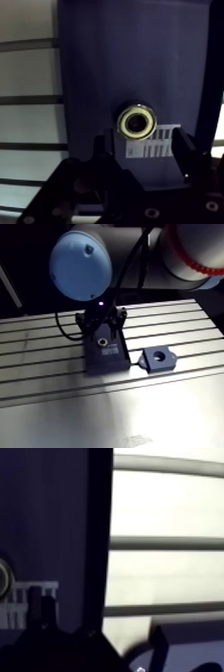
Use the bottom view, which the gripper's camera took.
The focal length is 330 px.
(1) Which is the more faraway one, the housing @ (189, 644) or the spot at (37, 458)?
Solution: The housing @ (189, 644).
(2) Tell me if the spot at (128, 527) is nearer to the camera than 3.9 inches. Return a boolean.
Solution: False
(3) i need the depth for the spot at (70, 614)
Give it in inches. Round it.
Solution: About 8 inches.
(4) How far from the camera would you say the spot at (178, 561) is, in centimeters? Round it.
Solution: About 22 centimeters.
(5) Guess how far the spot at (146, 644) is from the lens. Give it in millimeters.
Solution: About 237 millimeters.
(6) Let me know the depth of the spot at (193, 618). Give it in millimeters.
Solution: About 240 millimeters.
